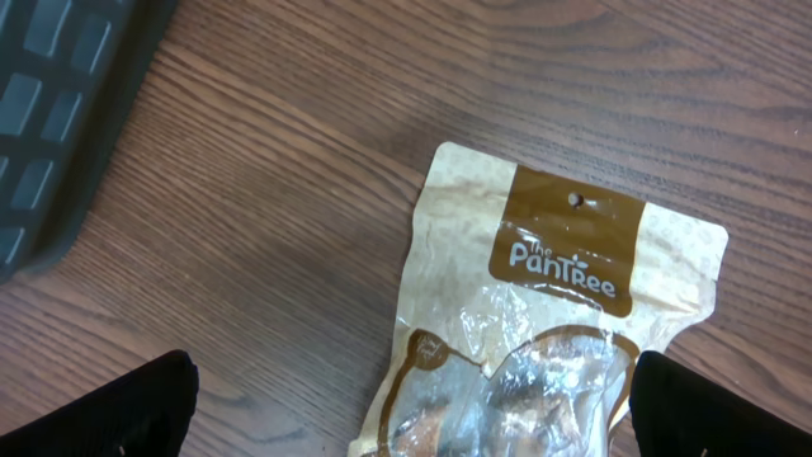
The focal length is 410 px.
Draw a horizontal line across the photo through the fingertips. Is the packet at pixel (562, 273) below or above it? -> above
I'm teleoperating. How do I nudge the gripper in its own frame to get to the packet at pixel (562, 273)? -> 3.0 in right, then 1.3 in down, then 3.8 in forward
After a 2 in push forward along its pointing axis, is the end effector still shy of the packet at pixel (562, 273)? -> yes
